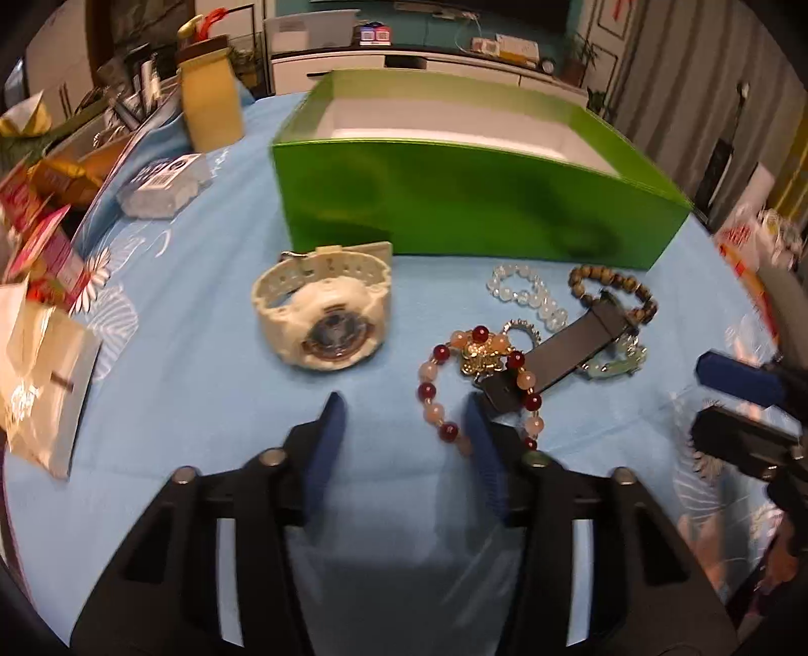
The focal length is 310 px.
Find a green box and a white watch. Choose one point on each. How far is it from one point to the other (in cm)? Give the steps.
Green box: at (424, 162), depth ≈ 13.1 cm
White watch: at (332, 322), depth ≈ 12.1 cm
Difference across the image ≈ 8.3 cm
Depth difference = 13.1 - 12.1 = 1.0 cm
Distance = sqrt(difference across the image^2 + depth difference^2) = sqrt(8.3^2 + 1.0^2) = 8.4 cm
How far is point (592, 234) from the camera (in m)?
0.17
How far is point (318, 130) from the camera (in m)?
0.21
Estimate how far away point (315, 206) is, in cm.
14.7
